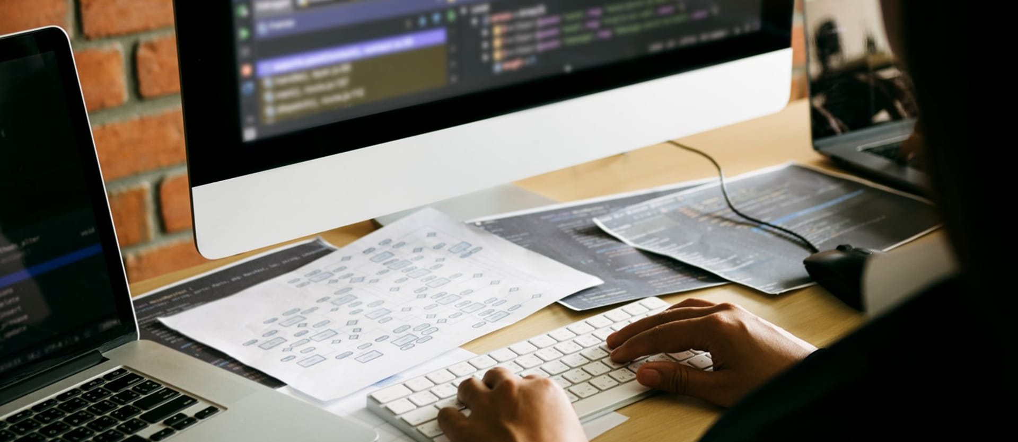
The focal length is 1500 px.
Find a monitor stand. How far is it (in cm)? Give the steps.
Pixel: (481, 203)
Edges: (375, 219), (556, 201)
Size in the image = √((556 - 375)² + (219 - 201)²) = 182 px
Real size ≈ 15.0 cm
Distance from the camera = focal length · real size / size in the image = 1500 · 15.0 / 182 = 123.6 cm
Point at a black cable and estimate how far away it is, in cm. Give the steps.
Pixel: (733, 207)
Edges: (669, 140), (814, 253)
Size in the image = √((814 - 669)² + (253 - 140)²) = 184 px
Real size ≈ 15.4 cm
Distance from the camera = focal length · real size / size in the image = 1500 · 15.4 / 184 = 125.5 cm
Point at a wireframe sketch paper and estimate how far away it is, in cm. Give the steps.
Pixel: (380, 303)
Edges: (172, 328), (599, 279)
Size in the image = √((599 - 172)² + (328 - 279)²) = 430 px
Real size ≈ 30.5 cm
Distance from the camera = focal length · real size / size in the image = 1500 · 30.5 / 430 = 106.4 cm
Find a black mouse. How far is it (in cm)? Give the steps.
Pixel: (841, 272)
Edges: (816, 253), (863, 307)
Size in the image = √((863 - 816)² + (307 - 253)²) = 72 px
Real size ≈ 5.1 cm
Distance from the camera = focal length · real size / size in the image = 1500 · 5.1 / 72 = 106.2 cm
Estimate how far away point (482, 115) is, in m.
1.060
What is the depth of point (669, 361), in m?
0.980
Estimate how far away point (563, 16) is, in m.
1.073
